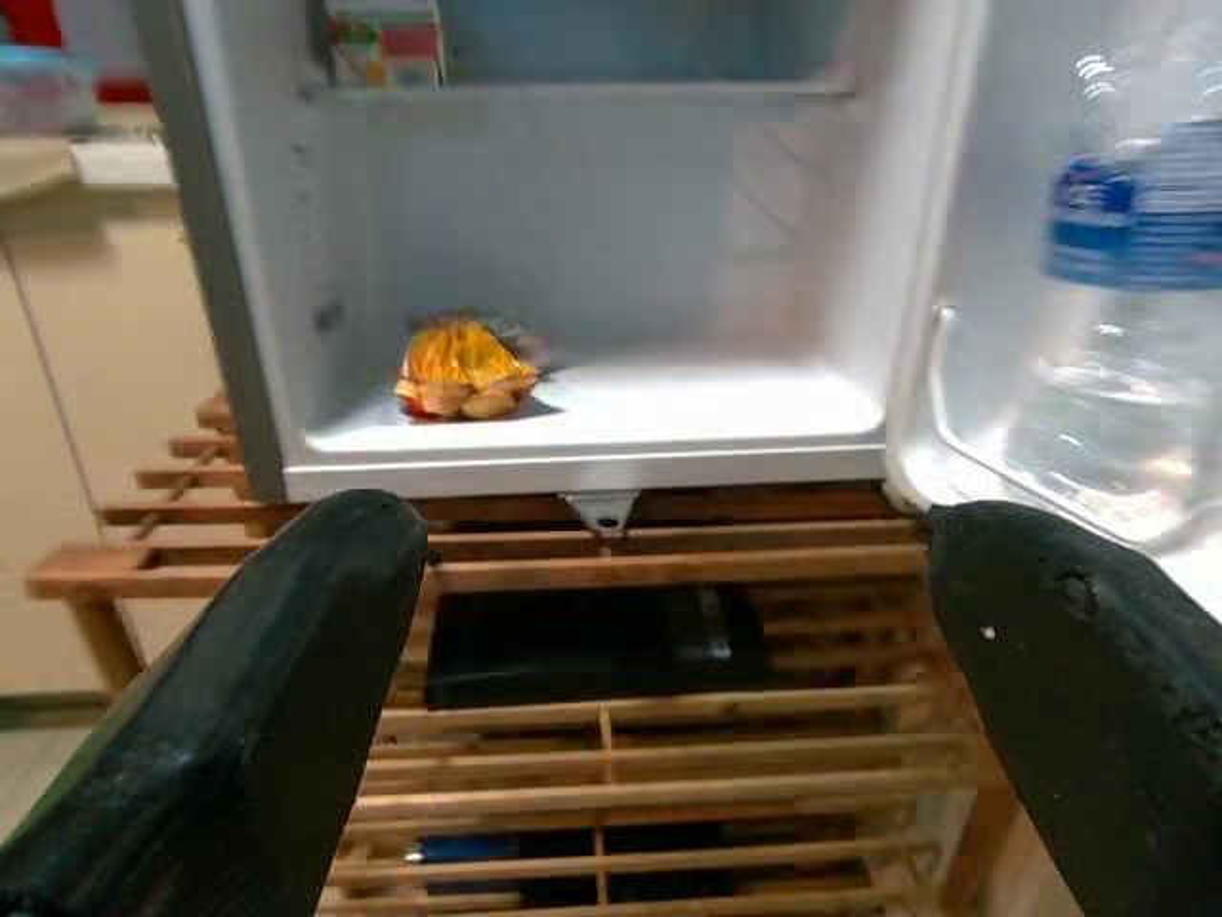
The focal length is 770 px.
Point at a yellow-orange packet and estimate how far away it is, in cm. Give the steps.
Pixel: (461, 369)
Opposite edges: (402, 365), (539, 369)
Size in the image = sqrt((539 - 402)^2 + (369 - 365)^2) = 137 px
Physical size: about 8.2 cm
Distance from the camera = focal length * physical size / size in the image = 770 * 8.2 / 137 = 46.1 cm
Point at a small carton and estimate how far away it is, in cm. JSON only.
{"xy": [384, 39], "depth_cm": 45.8}
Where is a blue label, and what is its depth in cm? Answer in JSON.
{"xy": [1131, 226], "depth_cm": 25.3}
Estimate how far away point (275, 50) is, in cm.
41.2
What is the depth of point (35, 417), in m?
0.883
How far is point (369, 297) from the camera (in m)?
0.545
